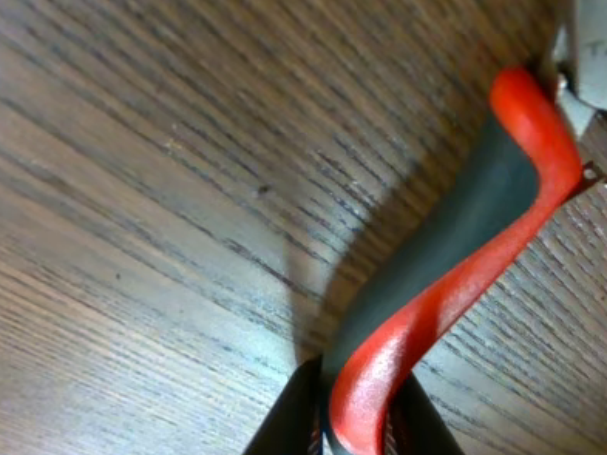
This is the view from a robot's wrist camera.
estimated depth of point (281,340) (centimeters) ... 9.4
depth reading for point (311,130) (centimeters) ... 6.5
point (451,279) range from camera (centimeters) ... 6.9
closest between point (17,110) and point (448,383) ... point (17,110)
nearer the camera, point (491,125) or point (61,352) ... point (491,125)
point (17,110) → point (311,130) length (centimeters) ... 3.7
